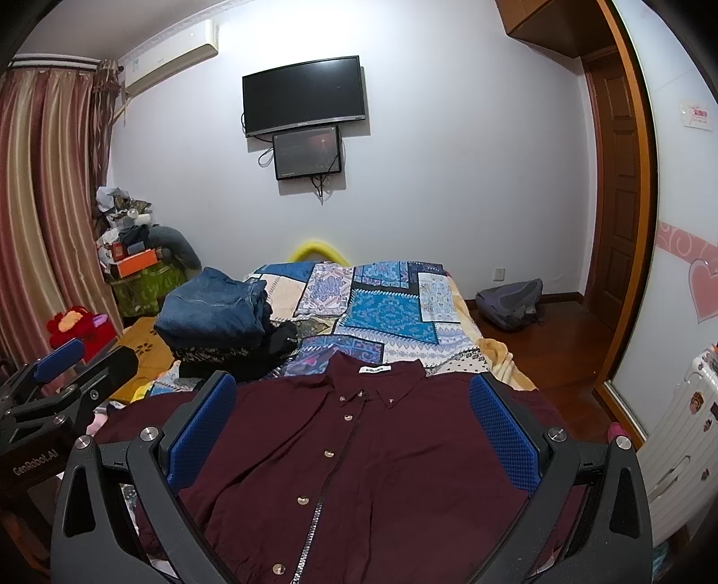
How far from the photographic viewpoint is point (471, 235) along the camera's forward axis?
1654 mm

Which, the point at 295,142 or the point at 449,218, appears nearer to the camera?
the point at 295,142

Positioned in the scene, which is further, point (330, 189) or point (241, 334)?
point (330, 189)

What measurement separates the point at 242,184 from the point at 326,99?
0.76 m

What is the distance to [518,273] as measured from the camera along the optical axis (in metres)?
1.74

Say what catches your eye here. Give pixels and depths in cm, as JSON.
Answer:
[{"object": "backpack", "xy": [512, 301], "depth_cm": 149.3}, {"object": "maroon button-up shirt", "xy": [382, 449], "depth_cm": 32.9}, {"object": "patchwork bedspread", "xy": [385, 309], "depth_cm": 83.9}]

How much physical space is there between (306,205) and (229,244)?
60.1 cm

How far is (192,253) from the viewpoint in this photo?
1.71 metres

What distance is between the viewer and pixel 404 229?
1669mm

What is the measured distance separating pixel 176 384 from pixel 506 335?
165.8 cm

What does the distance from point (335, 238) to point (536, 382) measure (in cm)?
142.3

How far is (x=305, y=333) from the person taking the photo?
683 mm

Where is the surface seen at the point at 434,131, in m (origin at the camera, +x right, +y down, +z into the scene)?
(0.508, -1.005, 1.397)

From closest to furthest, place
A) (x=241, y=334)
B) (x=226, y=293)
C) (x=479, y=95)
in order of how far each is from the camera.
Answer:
1. (x=241, y=334)
2. (x=226, y=293)
3. (x=479, y=95)

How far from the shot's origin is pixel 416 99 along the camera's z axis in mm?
1313

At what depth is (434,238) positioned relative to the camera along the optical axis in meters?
1.68

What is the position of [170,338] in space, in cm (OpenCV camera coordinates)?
(-37.3, 8.4, 48.4)

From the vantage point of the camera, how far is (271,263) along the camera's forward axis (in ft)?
5.89
